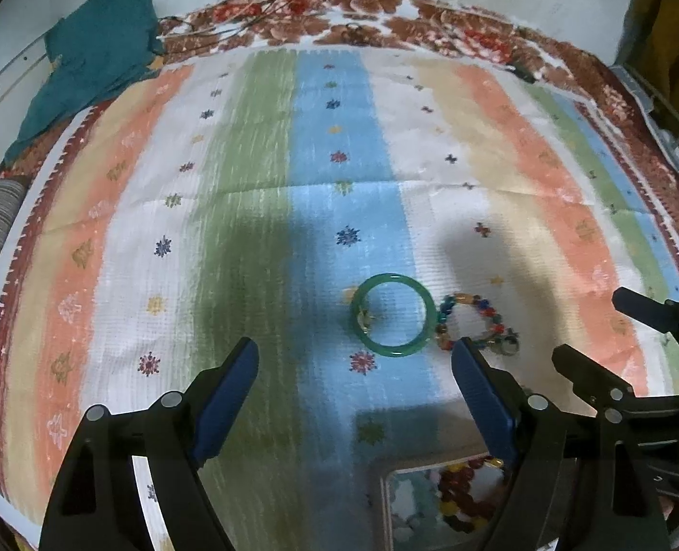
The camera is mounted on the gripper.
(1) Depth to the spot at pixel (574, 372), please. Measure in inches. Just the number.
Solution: 4.2
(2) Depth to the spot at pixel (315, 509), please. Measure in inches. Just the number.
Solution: 6.7
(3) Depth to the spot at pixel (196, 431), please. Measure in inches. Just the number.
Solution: 2.6
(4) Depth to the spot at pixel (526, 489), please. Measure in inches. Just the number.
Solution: 1.6
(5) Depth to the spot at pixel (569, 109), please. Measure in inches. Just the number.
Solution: 18.8
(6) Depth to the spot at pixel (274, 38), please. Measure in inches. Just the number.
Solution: 19.1
